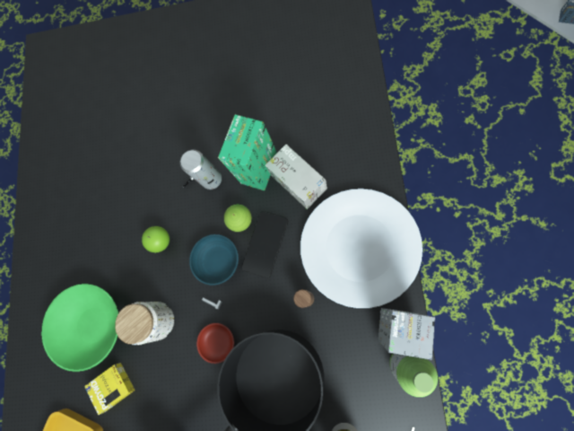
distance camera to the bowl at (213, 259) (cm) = 89.9
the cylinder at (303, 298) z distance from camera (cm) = 77.0
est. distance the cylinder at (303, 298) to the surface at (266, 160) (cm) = 31.5
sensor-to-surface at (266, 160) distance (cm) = 86.4
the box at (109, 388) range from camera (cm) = 84.6
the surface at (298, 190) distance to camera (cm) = 83.3
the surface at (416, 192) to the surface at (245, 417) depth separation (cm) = 93.5
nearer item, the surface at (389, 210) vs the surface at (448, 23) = surface at (389, 210)
